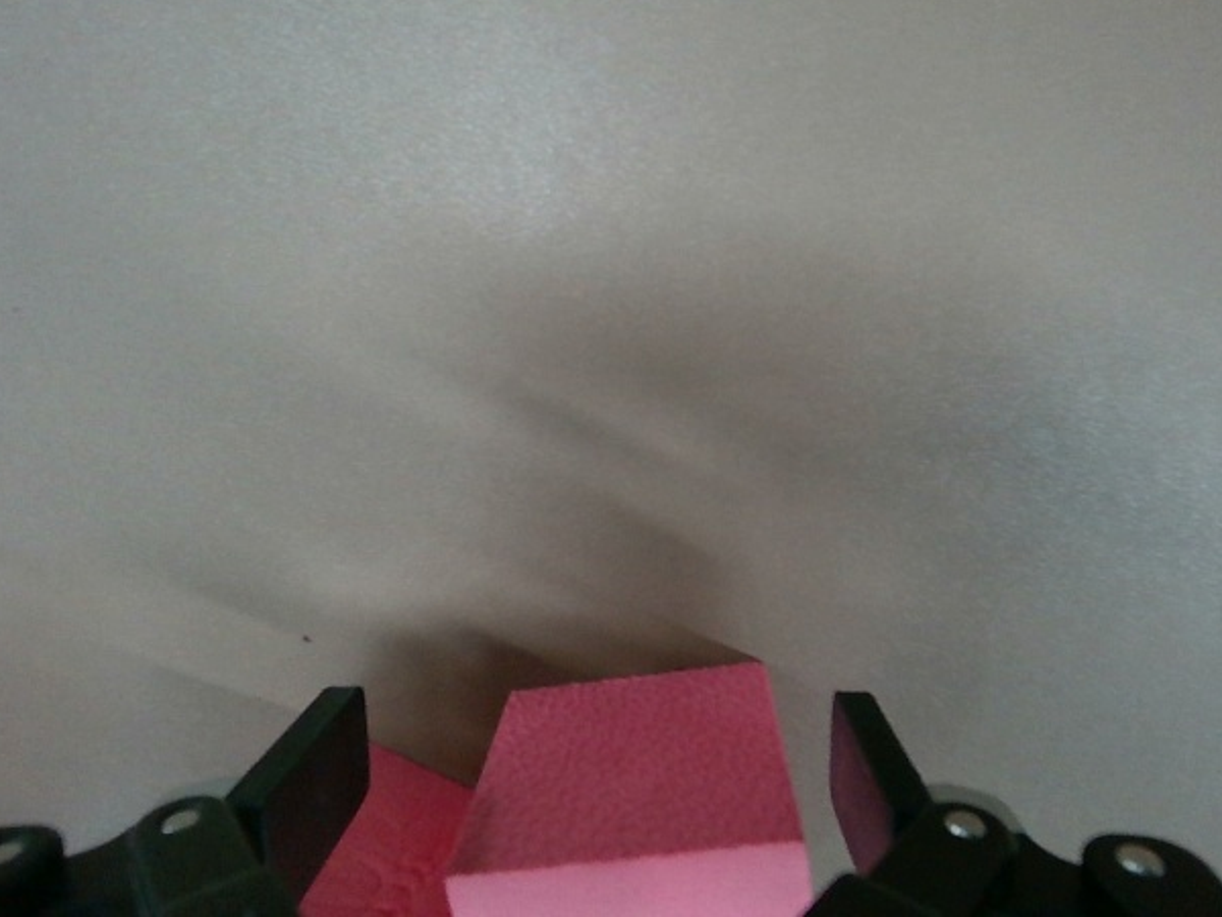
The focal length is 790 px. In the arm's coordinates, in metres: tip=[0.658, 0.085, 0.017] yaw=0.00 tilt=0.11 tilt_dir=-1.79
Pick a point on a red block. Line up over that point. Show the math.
Red block: pixel (644, 773)
Spot straight below the gripper: (598, 735)
Offset right in the picture ≈ 0.010 m
Offset up in the picture ≈ 0.002 m
Picture right, in the arm's axes = (cos(yaw), sin(yaw)) = (cos(0.00), sin(0.00)) = (1.000, 0.000)
Picture up, in the arm's axes = (-sin(yaw), cos(yaw)) = (0.000, 1.000)
Move = offset right * picture right + offset up * picture up = 0.010 * (1.000, 0.000) + 0.002 * (0.000, 1.000) = (0.010, 0.002) m
Goal = tip + move = (0.658, 0.085) + (0.010, 0.002) = (0.668, 0.087) m
Distance to move = sqrt(0.010^2 + 0.002^2) = 0.010 m
Lined up before moving (within 0.02 m)? 0.010 < 0.02, so yes
